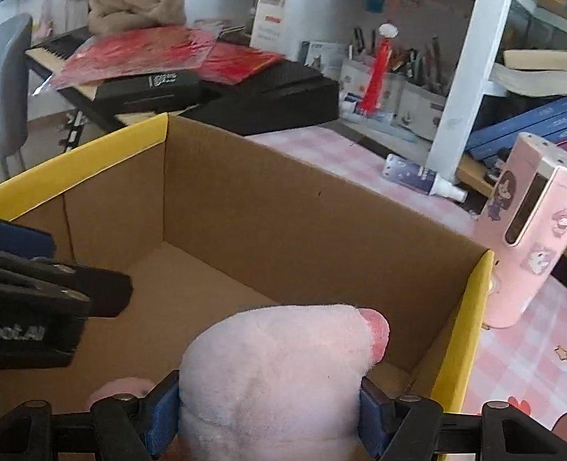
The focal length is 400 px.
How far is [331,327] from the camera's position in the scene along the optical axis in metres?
0.119

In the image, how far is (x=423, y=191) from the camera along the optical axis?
19.95 inches

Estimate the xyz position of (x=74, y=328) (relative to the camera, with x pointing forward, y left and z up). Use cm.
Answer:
(9.0, 5.3, -2.4)

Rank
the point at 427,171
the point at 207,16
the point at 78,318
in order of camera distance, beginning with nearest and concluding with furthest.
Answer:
1. the point at 78,318
2. the point at 427,171
3. the point at 207,16

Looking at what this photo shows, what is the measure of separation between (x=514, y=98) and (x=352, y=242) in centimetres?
43.7

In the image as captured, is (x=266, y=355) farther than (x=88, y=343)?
No

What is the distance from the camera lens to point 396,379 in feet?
0.850

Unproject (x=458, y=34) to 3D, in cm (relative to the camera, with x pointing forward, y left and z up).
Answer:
(69.1, -35.1, 40.4)

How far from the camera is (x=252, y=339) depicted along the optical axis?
0.360 feet

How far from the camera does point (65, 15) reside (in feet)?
6.296

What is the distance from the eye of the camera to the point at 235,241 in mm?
294

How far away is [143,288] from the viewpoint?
0.290 m

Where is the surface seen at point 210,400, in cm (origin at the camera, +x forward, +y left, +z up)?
(10.1, 2.0, -4.6)

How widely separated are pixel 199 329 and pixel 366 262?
0.122 metres

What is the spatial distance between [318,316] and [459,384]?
0.059 m

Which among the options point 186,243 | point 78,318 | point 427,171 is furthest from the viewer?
point 427,171

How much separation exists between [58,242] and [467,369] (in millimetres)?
235

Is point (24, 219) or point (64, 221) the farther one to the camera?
point (64, 221)

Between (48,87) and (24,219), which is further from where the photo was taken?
(48,87)

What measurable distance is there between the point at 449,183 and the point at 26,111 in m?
1.342

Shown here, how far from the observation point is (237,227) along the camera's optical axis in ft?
0.947

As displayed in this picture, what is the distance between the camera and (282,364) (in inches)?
4.16

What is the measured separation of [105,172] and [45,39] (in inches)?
92.07
